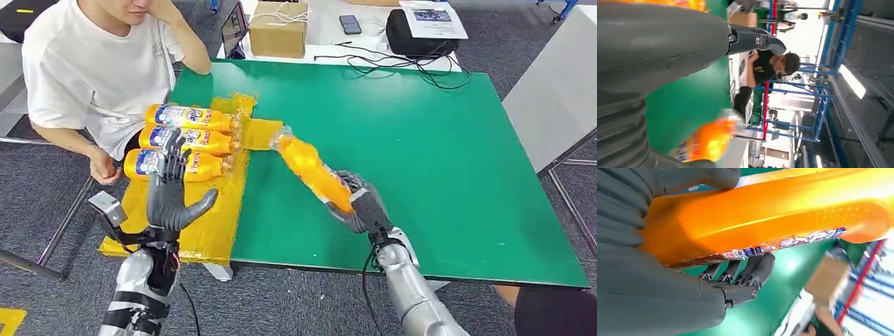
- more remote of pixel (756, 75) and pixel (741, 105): pixel (756, 75)
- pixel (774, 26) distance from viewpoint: 2.08 metres
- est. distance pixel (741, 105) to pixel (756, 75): 0.40 metres
